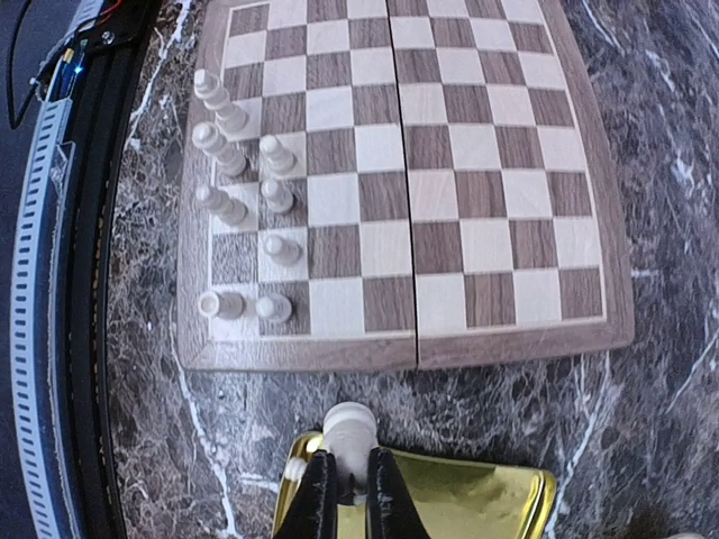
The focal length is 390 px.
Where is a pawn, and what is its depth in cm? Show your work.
Pixel: (273, 308)
Opposite edges: (273, 293), (273, 322)
Span in pixels = 322 − 293 = 29 px
True span ≈ 1.5 cm
Depth = focal length × true span / span in pixels = 390 × 1.5 / 29 = 20.2 cm
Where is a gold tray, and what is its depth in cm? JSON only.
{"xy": [463, 499], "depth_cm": 21.3}
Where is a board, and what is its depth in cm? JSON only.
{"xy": [455, 219], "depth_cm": 21.2}
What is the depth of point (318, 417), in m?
0.231
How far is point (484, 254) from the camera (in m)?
0.209
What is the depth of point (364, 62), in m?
0.228
